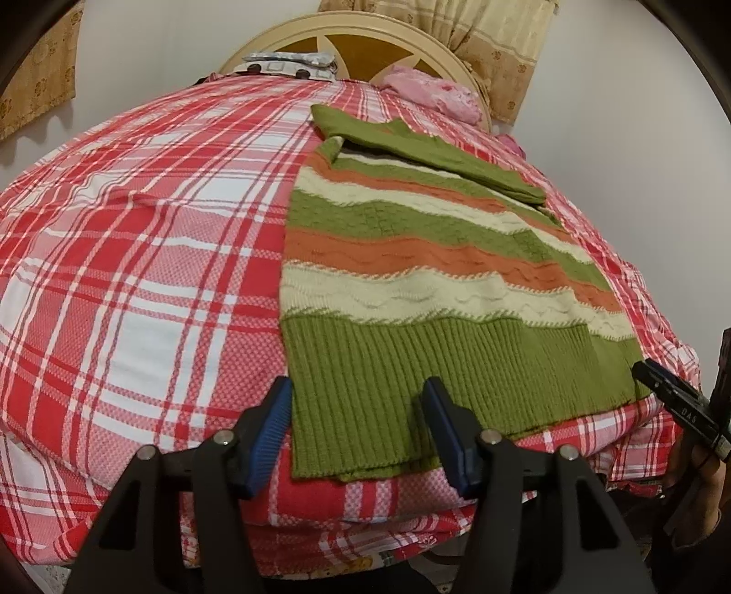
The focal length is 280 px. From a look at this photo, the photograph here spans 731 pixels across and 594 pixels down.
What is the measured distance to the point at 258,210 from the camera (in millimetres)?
191

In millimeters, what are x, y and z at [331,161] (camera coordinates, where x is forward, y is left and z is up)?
(264, 27, 158)

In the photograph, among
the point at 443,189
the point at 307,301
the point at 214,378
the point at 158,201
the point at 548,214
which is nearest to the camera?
the point at 214,378

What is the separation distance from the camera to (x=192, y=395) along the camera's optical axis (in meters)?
0.106

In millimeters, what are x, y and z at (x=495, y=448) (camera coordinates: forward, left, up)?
(68, -41, -40)

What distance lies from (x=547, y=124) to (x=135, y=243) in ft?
8.247

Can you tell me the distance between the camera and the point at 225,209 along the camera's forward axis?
0.601 ft

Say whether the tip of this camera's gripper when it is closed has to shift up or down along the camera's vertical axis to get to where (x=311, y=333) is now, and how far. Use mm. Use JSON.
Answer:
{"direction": "up", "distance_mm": 24}

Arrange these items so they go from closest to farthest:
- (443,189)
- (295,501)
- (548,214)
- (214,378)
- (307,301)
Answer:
(295,501) < (214,378) < (307,301) < (443,189) < (548,214)

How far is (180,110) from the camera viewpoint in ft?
1.275

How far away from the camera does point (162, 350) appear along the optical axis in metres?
0.112

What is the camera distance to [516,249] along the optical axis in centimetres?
23.1

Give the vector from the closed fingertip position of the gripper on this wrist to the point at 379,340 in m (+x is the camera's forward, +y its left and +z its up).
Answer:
(0.009, -0.011, 0.020)

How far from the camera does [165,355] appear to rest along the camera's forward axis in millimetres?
111

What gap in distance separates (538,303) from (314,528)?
0.215 metres

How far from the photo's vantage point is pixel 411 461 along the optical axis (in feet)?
0.358

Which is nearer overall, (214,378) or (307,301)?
(214,378)

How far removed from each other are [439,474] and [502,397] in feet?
0.184

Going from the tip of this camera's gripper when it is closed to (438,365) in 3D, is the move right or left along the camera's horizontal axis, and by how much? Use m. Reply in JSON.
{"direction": "right", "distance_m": 0.042}

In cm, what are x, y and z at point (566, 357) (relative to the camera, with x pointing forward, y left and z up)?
(16.4, -15.6, -3.4)

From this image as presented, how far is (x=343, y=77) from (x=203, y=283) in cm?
187.7

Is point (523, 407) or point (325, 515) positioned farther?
point (523, 407)

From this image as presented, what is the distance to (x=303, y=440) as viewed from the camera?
0.104 m

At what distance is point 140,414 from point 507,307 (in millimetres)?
223

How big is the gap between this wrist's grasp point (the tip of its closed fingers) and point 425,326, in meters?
0.050

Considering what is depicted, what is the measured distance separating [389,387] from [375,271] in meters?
0.074
